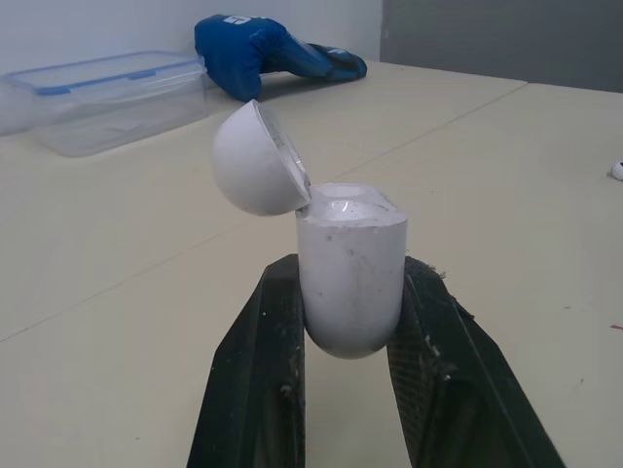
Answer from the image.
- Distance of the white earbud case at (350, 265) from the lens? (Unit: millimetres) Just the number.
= 67
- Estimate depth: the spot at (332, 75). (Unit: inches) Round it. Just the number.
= 26
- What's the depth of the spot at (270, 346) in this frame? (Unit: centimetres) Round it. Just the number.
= 6
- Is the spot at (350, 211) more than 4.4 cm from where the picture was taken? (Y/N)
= Y
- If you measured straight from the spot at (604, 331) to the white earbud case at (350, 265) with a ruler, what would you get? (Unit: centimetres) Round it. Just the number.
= 20
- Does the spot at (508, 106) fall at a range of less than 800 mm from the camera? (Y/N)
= Y
